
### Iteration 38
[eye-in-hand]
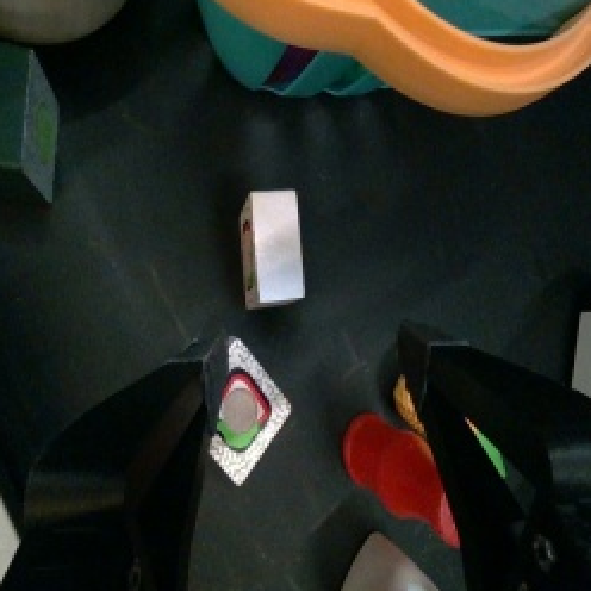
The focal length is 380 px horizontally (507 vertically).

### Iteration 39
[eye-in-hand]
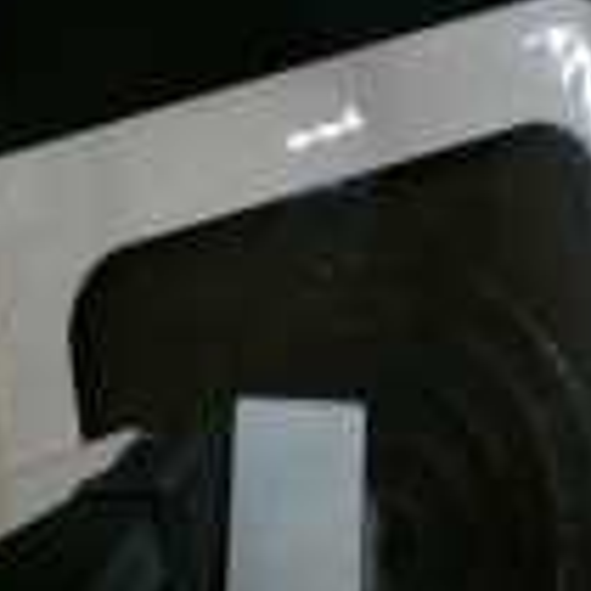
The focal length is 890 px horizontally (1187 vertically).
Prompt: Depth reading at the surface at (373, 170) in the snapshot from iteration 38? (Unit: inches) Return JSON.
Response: {"answer_in": 7.9}

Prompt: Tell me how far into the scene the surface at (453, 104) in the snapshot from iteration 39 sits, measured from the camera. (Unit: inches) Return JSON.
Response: {"answer_in": 7.2}

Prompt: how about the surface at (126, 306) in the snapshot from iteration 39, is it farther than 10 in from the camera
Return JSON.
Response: {"answer": false}

